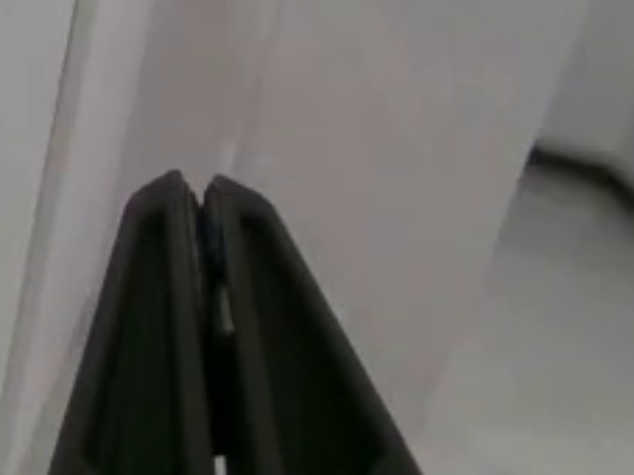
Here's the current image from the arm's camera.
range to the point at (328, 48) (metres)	1.325
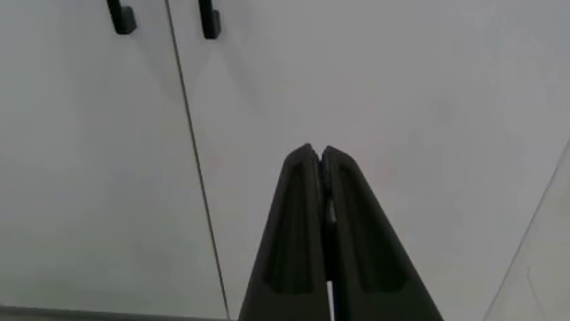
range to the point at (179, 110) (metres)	0.446
